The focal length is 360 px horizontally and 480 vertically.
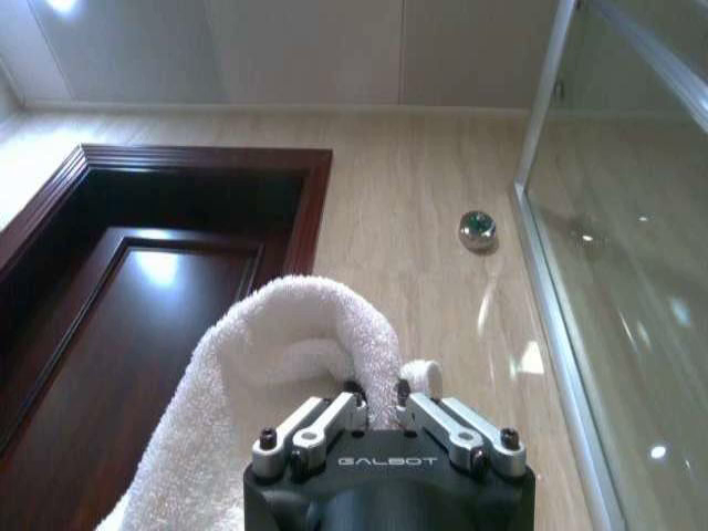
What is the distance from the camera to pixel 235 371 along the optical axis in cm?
20.7

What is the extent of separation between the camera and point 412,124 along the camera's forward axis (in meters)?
1.242

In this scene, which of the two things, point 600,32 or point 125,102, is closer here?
point 600,32

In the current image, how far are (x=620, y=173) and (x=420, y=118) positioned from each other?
0.753 metres

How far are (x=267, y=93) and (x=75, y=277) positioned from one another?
2.429 feet

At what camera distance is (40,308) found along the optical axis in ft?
3.157

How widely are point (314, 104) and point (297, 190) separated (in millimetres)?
331

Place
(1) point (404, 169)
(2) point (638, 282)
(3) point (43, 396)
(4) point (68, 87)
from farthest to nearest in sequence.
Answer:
1. (4) point (68, 87)
2. (1) point (404, 169)
3. (3) point (43, 396)
4. (2) point (638, 282)

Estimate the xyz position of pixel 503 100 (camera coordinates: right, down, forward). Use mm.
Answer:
(505, -438, 1226)

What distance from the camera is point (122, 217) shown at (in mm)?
1172

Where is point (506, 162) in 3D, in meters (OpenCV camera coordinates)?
(0.467, -0.254, 1.117)

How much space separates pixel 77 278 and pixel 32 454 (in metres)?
0.407

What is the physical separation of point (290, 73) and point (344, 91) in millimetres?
193

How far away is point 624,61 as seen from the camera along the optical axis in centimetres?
58.2

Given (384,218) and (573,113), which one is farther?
(384,218)

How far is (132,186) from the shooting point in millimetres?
1141

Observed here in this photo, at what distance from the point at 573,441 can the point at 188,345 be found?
84.2cm

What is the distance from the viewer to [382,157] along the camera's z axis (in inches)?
44.93

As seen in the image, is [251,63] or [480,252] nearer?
[480,252]

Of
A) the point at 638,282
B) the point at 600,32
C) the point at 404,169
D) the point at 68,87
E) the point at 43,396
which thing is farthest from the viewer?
the point at 68,87

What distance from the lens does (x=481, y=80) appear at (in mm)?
1196

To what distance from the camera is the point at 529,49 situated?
1132mm

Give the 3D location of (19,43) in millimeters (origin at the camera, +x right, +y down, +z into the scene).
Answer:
(-1201, -607, 1285)
